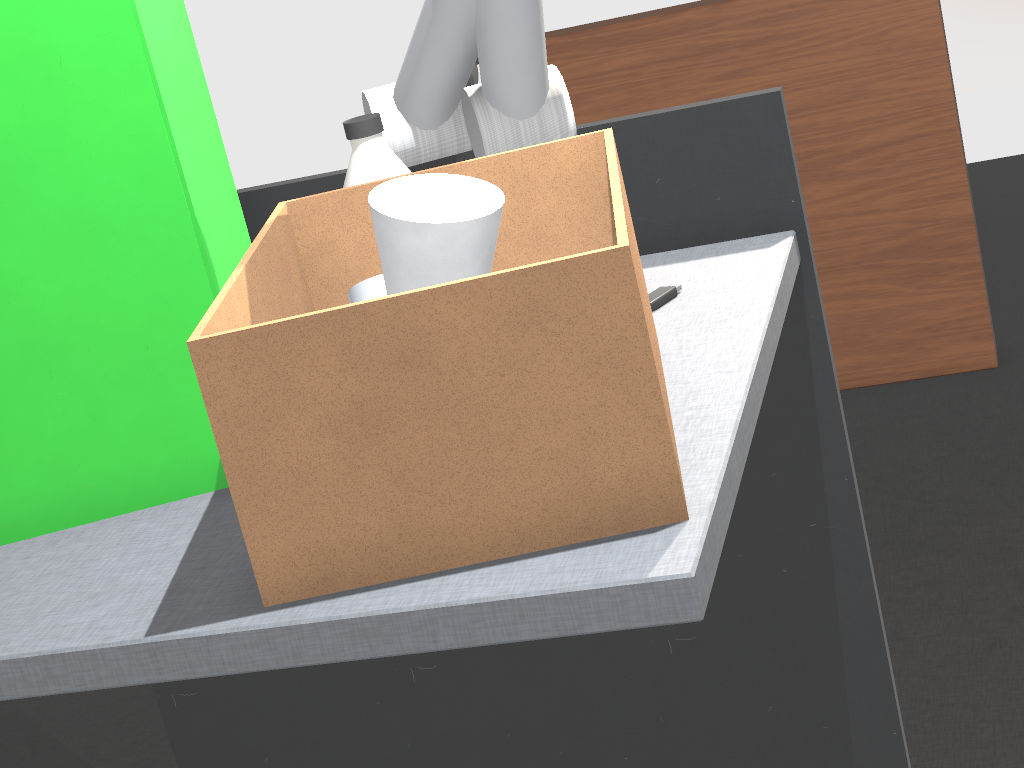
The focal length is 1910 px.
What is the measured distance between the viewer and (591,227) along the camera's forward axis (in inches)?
57.27

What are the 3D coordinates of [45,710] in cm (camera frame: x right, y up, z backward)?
(-81.6, -57.1, -334.2)

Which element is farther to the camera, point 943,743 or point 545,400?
point 943,743

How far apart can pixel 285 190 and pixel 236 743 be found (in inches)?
24.11

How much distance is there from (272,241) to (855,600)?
2.420ft

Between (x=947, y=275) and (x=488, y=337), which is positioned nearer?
(x=488, y=337)

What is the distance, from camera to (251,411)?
1.11m

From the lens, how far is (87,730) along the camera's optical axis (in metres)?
3.22

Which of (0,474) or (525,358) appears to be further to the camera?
(0,474)

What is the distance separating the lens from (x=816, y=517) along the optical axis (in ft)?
5.90

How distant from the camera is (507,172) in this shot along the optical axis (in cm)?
144.3

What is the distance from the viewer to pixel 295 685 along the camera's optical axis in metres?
1.99

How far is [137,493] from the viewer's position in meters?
1.38

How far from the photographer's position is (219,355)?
3.612ft

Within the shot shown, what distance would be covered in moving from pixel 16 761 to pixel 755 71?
1.90 metres

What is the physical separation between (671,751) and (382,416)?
91.2 centimetres

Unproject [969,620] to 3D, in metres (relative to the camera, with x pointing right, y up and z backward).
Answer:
(0.686, -0.355, -2.866)
